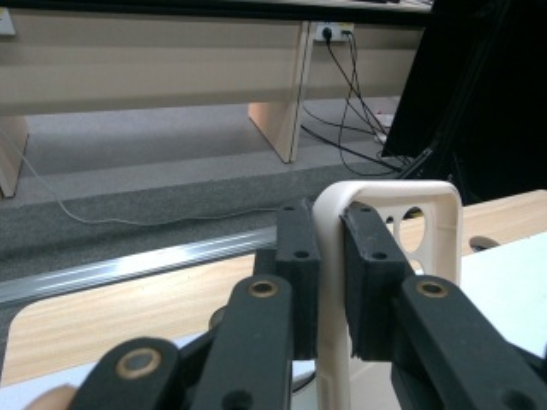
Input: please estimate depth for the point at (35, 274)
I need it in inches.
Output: Approximately 48.9 in.
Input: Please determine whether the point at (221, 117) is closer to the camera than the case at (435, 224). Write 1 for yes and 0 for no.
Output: 0
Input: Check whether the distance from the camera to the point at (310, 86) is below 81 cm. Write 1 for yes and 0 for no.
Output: 0
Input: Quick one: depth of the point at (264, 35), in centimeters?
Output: I'd say 147.5 cm.
